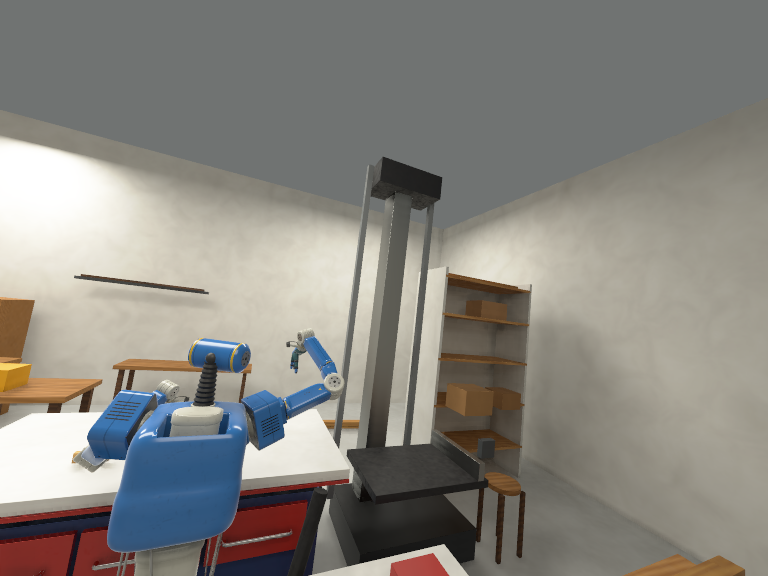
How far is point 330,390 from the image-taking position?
1317mm

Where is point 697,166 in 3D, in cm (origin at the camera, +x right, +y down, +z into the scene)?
(309.9, -120.1, 287.9)

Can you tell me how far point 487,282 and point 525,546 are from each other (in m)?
2.47

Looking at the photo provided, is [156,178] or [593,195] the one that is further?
[156,178]

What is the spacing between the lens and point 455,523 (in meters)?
2.27

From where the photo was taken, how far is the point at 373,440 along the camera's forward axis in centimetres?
246.6

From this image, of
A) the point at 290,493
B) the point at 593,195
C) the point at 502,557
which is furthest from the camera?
the point at 593,195

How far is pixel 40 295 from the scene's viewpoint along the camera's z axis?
411.4 cm

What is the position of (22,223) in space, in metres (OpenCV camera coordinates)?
(-5.064, -0.904, 4.079)

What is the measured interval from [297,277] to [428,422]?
11.749 feet

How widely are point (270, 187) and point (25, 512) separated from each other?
5.17 metres

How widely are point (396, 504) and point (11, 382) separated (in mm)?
3431

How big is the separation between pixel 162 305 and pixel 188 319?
42.7cm

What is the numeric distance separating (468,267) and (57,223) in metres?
6.67

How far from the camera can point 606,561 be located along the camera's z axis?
235.2 centimetres

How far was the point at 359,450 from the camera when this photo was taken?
232.7cm

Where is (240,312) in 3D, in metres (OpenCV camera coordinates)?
(-2.517, 0.430, 5.108)

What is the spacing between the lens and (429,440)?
310.7 centimetres

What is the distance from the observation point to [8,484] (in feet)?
3.80

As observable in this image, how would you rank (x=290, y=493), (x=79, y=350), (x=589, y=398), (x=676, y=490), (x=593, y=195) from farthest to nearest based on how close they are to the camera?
(x=79, y=350), (x=593, y=195), (x=589, y=398), (x=676, y=490), (x=290, y=493)

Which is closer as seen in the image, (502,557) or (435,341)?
(502,557)

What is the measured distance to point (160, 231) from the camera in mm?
4709

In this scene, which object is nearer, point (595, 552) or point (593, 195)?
point (595, 552)
